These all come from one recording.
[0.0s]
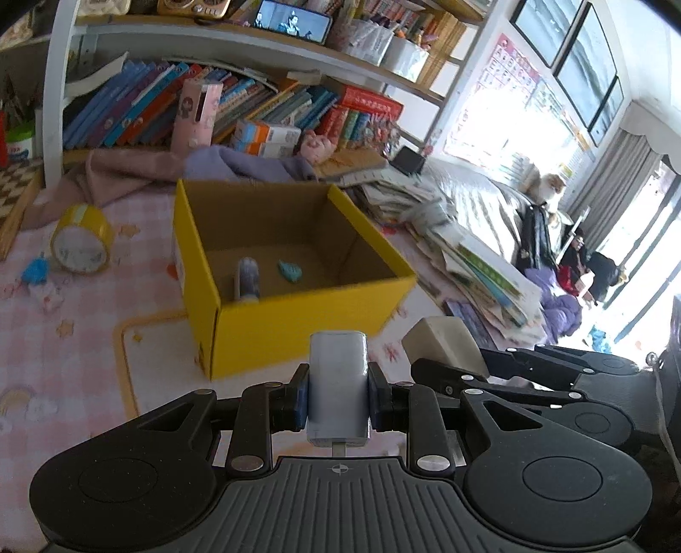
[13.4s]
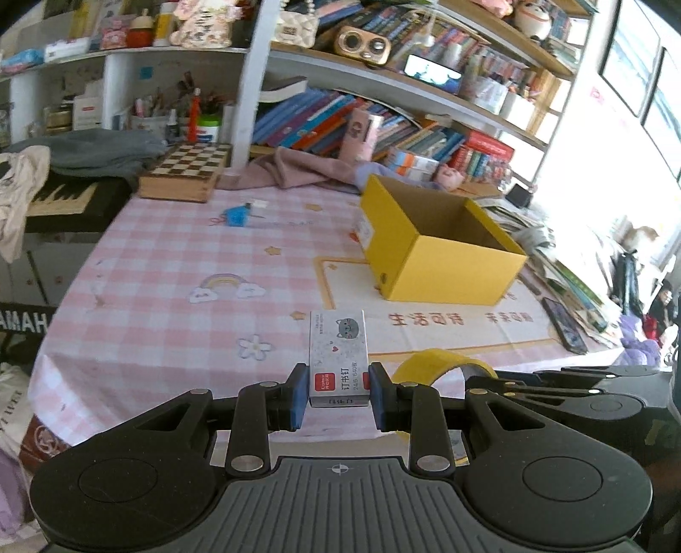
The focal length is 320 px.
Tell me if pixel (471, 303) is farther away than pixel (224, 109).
nope

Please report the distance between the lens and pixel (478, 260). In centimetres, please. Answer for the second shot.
46.0

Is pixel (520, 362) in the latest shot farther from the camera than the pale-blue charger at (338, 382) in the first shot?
yep

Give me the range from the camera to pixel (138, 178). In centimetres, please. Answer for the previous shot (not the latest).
46.6

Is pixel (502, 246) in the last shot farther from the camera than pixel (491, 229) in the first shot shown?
nope

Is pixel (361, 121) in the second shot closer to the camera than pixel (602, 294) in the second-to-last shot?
yep

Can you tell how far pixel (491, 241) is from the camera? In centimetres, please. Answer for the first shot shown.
143.7

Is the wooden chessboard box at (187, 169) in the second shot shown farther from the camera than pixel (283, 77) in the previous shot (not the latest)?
nope

